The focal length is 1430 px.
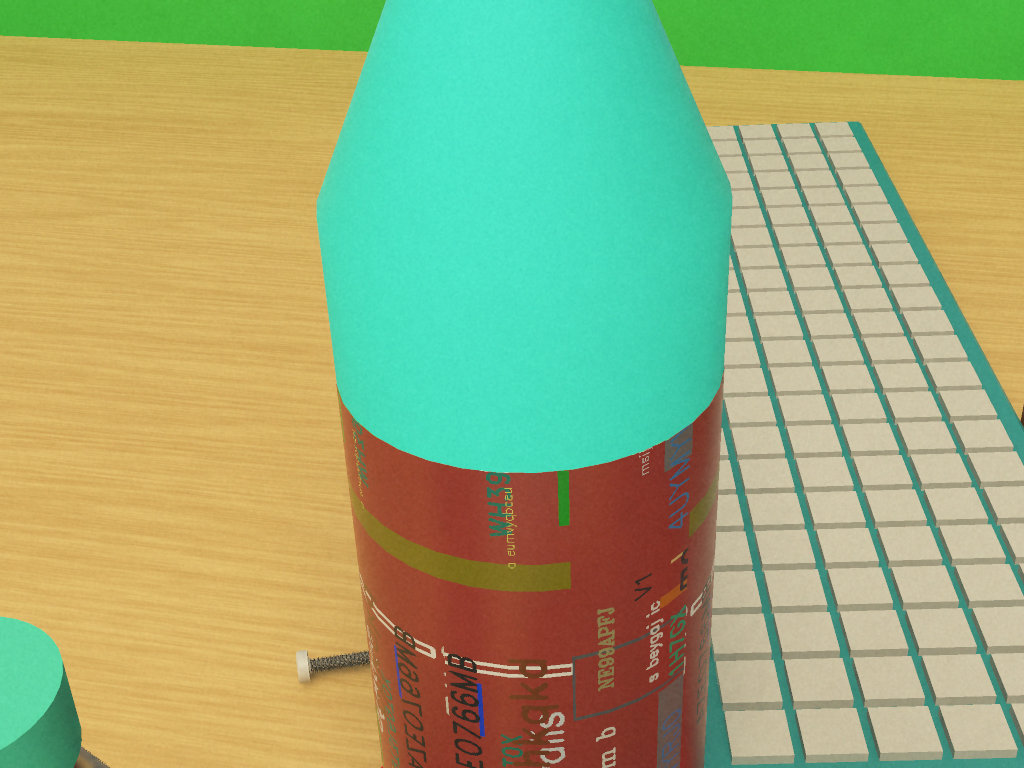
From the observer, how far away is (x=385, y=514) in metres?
0.271

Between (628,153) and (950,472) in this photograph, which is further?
(950,472)

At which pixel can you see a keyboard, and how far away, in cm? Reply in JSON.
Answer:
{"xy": [857, 482], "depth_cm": 47.0}

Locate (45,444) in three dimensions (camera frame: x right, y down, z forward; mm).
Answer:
(-174, 23, 535)

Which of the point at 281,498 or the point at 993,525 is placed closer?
the point at 993,525

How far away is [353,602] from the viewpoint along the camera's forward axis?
0.454 meters

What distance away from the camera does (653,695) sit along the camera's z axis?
0.290m

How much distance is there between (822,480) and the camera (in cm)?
46.6

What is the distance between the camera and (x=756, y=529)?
0.449 meters

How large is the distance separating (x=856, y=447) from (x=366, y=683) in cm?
18.2

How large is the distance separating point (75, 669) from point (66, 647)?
0.037 feet

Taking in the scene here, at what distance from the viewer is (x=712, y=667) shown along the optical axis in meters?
0.400

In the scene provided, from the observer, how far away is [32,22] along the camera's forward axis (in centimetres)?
92.8

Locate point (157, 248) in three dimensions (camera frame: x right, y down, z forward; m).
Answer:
(-0.166, -0.063, 0.669)

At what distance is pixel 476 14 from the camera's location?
22.5 cm

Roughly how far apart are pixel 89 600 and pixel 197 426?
100mm

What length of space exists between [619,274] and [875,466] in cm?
26.3
